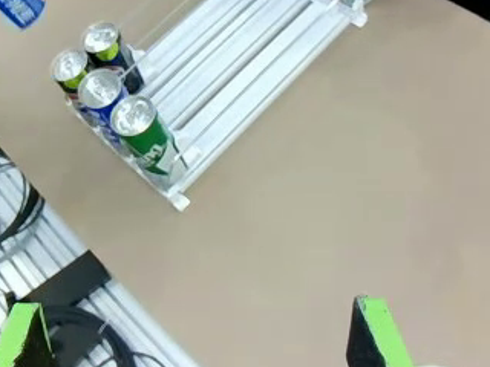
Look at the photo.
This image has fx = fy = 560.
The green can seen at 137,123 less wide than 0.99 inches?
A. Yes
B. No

B. No

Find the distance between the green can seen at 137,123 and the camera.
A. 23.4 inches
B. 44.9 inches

A. 23.4 inches

